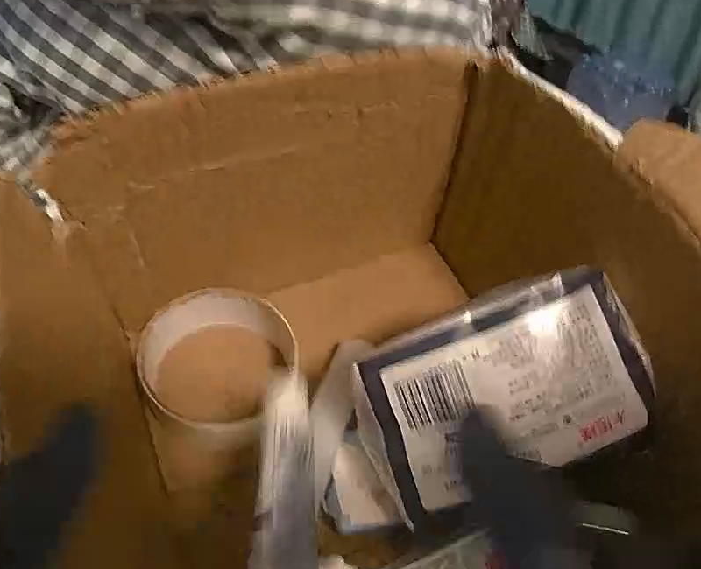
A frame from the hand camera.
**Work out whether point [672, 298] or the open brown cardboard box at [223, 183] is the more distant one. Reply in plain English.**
The more distant is the open brown cardboard box at [223, 183].

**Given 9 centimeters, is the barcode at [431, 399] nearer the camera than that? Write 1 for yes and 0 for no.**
0

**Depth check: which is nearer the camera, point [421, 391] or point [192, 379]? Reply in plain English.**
I'd say point [421, 391].

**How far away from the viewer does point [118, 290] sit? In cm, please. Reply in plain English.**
27.0 centimeters from the camera.

